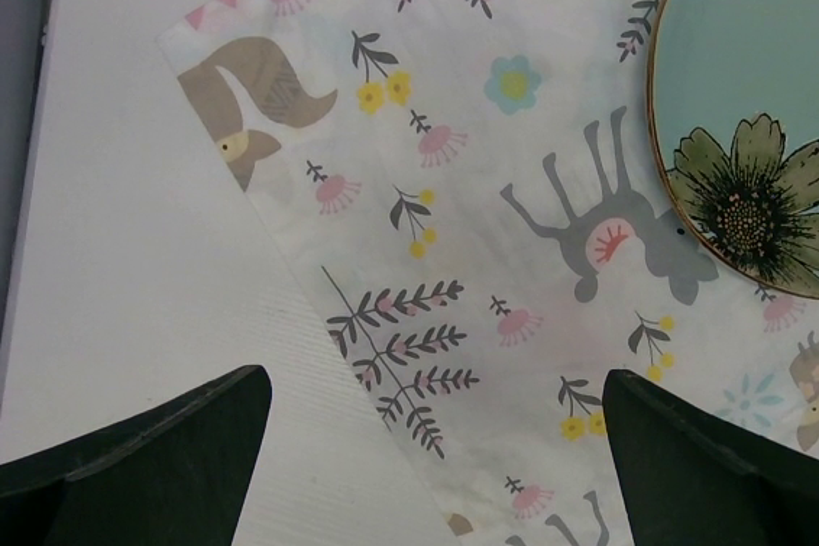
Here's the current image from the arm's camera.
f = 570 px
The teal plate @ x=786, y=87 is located 0.233 m from the end effector's fingertips.
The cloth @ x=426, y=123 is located 0.164 m from the end effector's fingertips.
